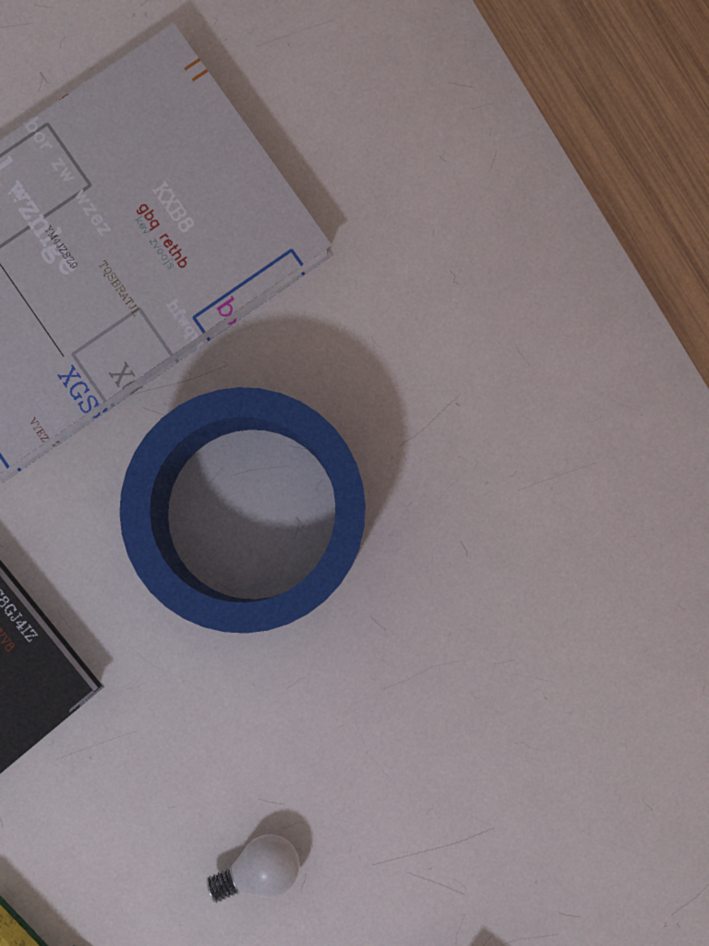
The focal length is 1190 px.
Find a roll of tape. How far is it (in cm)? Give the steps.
Pixel: (162, 476)
Edge pixels: (132, 565), (352, 455)
Apparent size = √((352 - 132)² + (565 - 455)²) = 246 px
Actual size ≈ 10.0 cm
Depth = focal length · actual size / apparent size = 1190 · 10.0 / 246 = 48.4 cm
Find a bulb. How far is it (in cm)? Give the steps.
Pixel: (258, 870)
Edge pixels: (230, 897), (293, 846)
Apparent size = √((293 - 230)² + (897 - 846)²) = 81 px
Actual size ≈ 3.5 cm
Depth = focal length · actual size / apparent size = 1190 · 3.5 / 81 = 51.4 cm
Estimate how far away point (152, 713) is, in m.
0.529
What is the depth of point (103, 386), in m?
0.521
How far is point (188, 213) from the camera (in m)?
0.526
